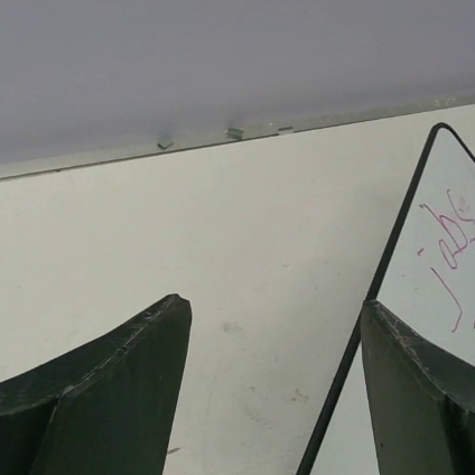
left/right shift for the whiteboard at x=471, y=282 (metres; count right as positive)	0.158
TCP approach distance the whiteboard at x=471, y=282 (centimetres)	16.0
